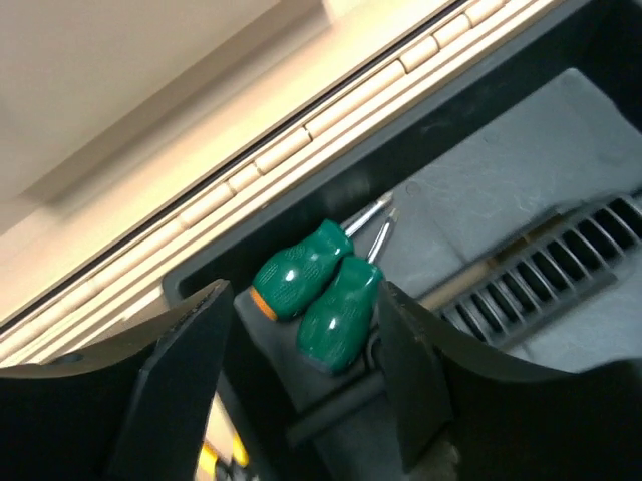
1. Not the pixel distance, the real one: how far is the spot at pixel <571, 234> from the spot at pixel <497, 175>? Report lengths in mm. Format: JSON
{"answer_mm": 67}
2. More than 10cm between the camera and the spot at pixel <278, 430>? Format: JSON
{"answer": true}
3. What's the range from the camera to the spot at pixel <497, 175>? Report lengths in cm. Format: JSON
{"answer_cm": 21.9}
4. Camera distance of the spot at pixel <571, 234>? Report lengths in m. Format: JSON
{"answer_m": 0.163}
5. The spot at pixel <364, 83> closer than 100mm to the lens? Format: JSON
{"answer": false}
